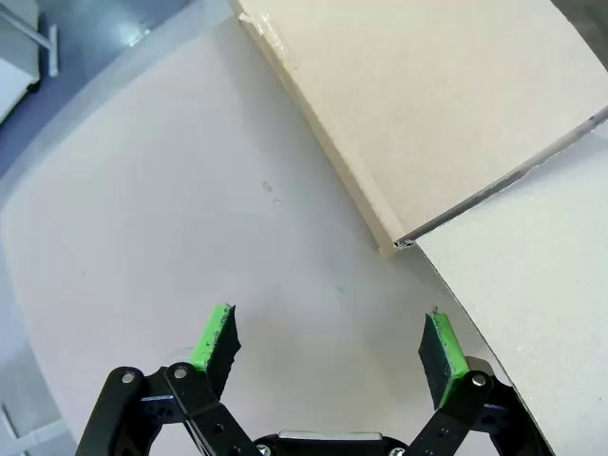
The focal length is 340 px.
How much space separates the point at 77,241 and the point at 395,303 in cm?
28.9

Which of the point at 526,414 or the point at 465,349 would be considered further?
the point at 465,349

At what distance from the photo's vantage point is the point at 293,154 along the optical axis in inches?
10.13

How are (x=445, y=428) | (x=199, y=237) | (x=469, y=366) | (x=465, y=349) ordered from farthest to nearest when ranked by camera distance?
(x=199, y=237) → (x=465, y=349) → (x=469, y=366) → (x=445, y=428)

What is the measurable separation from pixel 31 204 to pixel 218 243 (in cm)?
23.9

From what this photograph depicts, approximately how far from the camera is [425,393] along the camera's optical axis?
22.4 cm

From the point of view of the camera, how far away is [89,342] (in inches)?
10.61

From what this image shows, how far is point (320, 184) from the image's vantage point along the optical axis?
0.252 metres

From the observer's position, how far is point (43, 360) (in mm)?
277

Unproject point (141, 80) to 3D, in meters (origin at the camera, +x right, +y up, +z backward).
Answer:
(-0.160, 0.150, -0.288)

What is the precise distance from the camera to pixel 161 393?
0.306 ft

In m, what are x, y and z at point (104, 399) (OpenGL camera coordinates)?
(-0.059, -0.049, -0.082)

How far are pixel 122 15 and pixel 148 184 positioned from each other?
5.077ft

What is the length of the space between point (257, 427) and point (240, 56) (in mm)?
312

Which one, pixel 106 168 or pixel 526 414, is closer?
pixel 526 414

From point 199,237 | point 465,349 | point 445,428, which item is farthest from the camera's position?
point 199,237

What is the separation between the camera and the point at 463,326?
0.741 feet

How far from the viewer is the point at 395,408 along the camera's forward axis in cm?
22.6

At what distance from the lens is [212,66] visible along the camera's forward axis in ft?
0.910

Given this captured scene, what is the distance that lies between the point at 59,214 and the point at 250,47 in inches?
9.77

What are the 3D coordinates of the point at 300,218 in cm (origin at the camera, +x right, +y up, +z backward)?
(-0.2, 1.0, -25.2)

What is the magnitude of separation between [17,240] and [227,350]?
0.338 m

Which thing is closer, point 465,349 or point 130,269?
point 465,349
